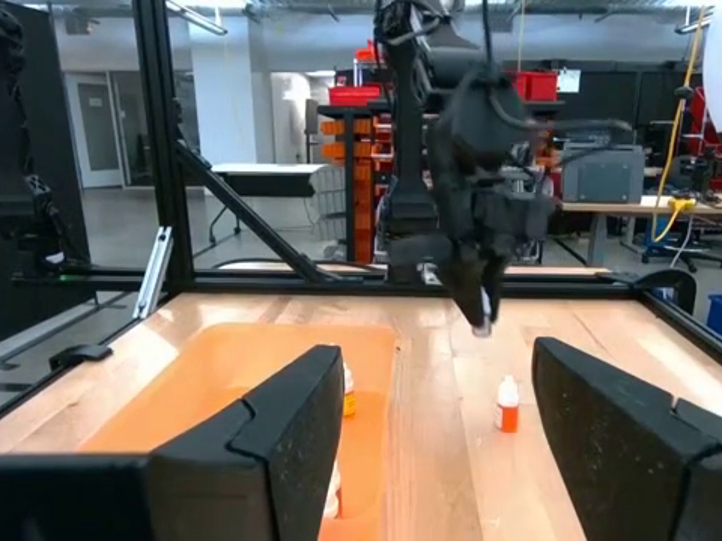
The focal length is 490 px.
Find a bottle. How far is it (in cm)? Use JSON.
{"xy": [506, 411], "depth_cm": 42.2}
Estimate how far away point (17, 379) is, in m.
2.163
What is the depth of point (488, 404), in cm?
46.5
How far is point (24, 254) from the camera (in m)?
0.770
